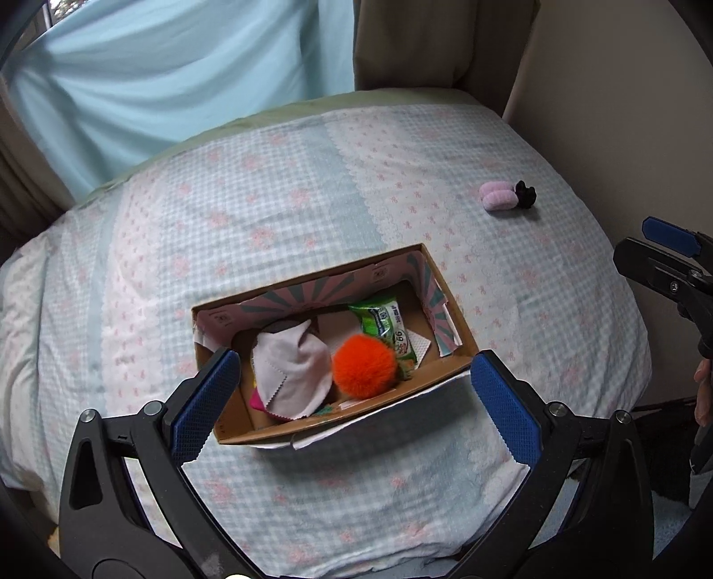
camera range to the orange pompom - 282 mm
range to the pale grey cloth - 307 mm
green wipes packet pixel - 389,328
